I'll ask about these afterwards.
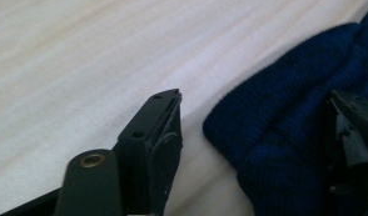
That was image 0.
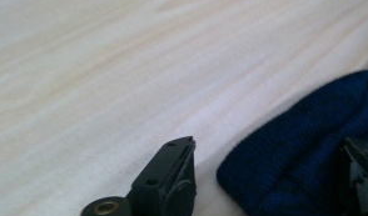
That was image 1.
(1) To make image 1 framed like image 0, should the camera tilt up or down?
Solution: down
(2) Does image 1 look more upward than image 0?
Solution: yes
